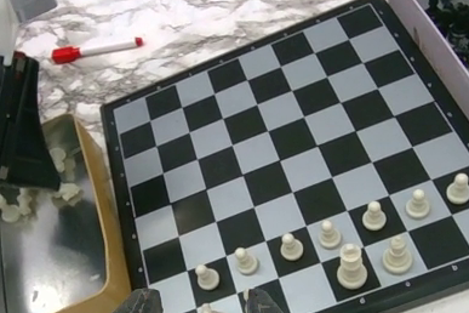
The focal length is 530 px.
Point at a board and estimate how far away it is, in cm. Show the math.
Position in the image: (313, 125)
Opposite edges: (125, 245), (468, 123)
Span in the image = √((468 - 125)² + (245 - 123)²) = 364 px
Physical span ≈ 27.7 cm
Distance = focal length · physical span / span in the image = 530 · 27.7 / 364 = 40.3 cm
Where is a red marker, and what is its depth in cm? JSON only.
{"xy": [66, 55], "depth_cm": 57.2}
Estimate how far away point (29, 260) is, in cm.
46.3
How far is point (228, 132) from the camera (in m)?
0.45
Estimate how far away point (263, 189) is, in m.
0.41
